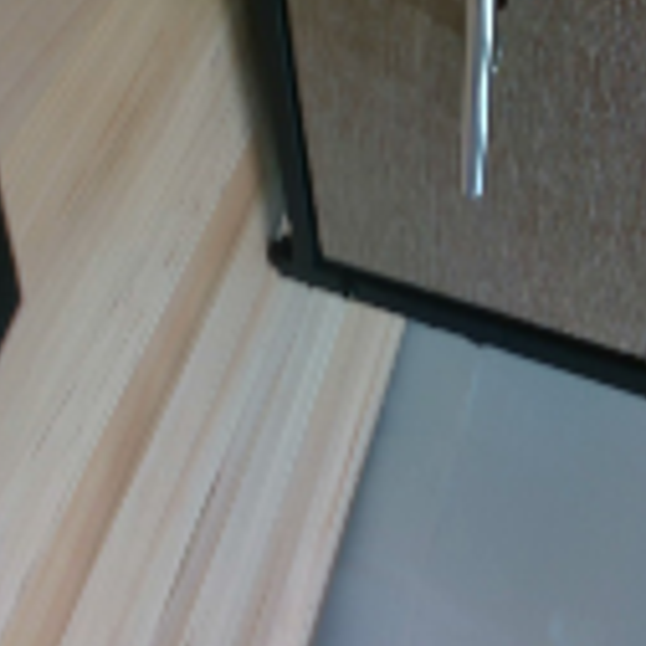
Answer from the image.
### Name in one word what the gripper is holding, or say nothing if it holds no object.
Nothing

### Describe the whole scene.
A pale, wood-grained surface with long streaks fills the left side of the view, next to a smooth blue-grey area at the lower right. At the upper right is a speckled brown panel with a black border, with a shiny silver bar in front of it. A small piece of something black shows at the left edge.

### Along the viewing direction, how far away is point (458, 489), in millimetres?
742 mm

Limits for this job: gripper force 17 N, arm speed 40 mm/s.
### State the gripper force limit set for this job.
17 N

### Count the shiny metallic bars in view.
There is one shiny metallic bar.

